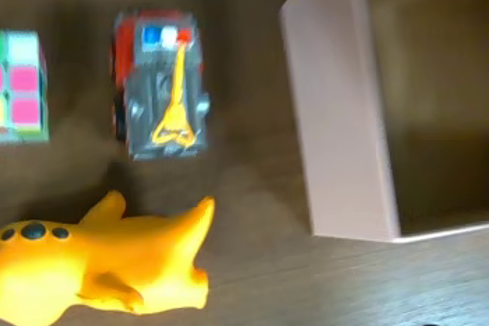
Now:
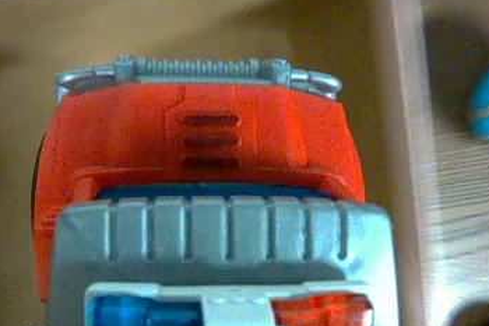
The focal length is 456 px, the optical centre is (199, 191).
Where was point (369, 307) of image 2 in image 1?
moved
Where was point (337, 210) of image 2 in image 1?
moved
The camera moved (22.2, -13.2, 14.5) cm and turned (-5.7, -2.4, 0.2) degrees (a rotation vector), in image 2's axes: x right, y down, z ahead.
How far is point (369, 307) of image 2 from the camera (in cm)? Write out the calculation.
In image 1: it moved, so can't triangulate
Depth ~ 5.9 cm
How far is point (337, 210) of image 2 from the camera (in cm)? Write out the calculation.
In image 1: it moved, so can't triangulate
Depth ~ 6.1 cm
